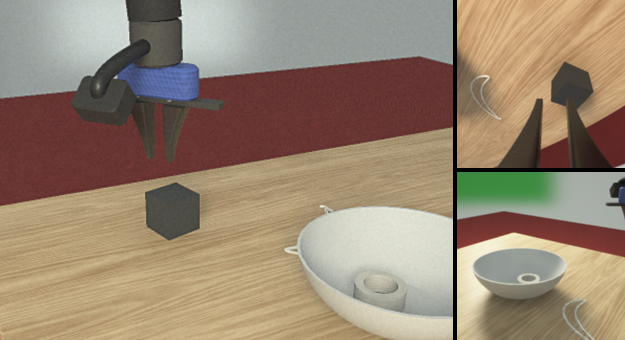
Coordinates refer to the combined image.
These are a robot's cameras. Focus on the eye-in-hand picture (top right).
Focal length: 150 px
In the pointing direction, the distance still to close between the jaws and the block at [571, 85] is 7.3 cm.
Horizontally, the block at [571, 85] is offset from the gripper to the right.
